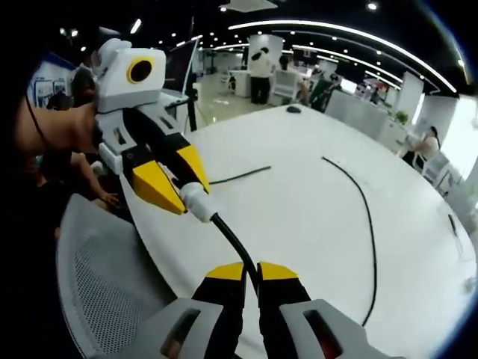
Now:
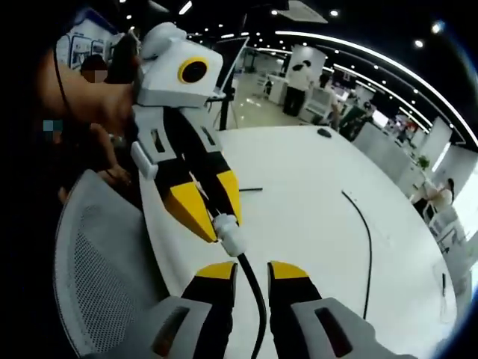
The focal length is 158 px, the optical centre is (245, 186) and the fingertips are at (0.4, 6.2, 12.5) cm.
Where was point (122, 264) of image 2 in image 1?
[124, 275]
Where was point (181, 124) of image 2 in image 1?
[140, 119]
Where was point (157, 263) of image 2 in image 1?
[158, 269]
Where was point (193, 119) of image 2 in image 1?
[150, 112]
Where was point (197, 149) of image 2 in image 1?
[157, 135]
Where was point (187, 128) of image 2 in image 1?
[145, 121]
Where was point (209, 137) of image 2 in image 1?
[167, 123]
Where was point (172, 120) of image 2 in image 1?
[131, 117]
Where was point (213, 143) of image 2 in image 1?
[172, 127]
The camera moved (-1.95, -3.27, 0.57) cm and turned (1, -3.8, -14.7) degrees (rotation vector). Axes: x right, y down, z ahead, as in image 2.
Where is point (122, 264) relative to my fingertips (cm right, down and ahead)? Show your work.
In image 1: (124, 275)
Lens distortion: too large to triangulate
Depth: about 17.7 cm
Right of the camera: about -20.3 cm
Down from the camera: about 12.9 cm
Offset = (right, down, depth) - fingertips = (-20.3, 12.9, 17.7) - (0.4, 6.2, 12.5) = (-20.7, 6.7, 5.2) cm
Between the fingers? no
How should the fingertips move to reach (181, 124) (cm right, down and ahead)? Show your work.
In image 1: (140, 119)
Lens distortion: too large to triangulate
Depth: about 13.2 cm
Right of the camera: about -6.1 cm
Down from the camera: about -5.8 cm
Offset = (right, down, depth) - fingertips = (-6.1, -5.8, 13.2) - (0.4, 6.2, 12.5) = (-6.5, -12.0, 0.7) cm
Between the fingers? no
